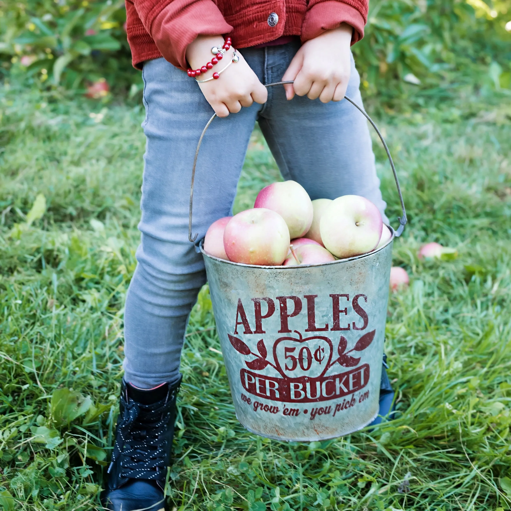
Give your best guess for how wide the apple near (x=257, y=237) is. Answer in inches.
3.0 inches
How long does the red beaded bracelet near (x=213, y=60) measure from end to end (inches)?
2.3 inches
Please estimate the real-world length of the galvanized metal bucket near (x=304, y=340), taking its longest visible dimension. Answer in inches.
16.0 inches
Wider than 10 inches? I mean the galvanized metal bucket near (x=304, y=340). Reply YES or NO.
NO
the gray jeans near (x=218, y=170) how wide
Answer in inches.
12.3 inches
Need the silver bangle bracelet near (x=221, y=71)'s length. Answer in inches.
2.2 inches
